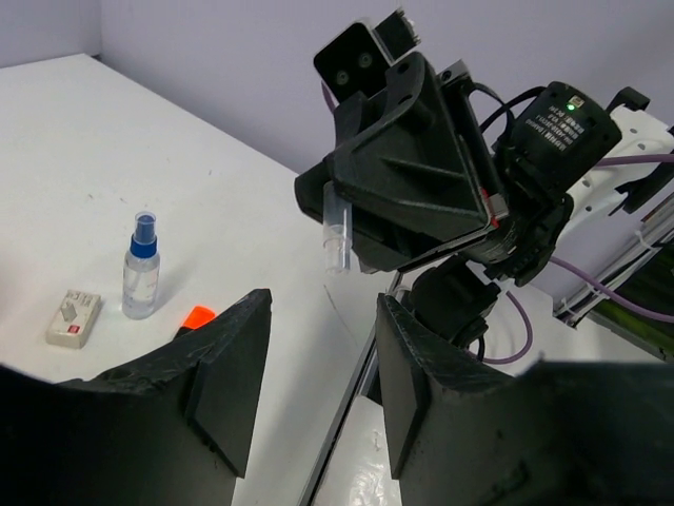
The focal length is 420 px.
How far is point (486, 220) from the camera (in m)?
0.178
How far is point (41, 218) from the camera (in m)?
0.473
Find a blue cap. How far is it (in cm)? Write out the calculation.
Location: (143, 239)
Opposite edges: (143, 212), (143, 257)
Span in pixels = 257 - 212 = 45 px
True span ≈ 4.2 cm
Depth = focal length * true span / span in pixels = 420 * 4.2 / 45 = 39.2 cm
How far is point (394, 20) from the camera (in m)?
0.246
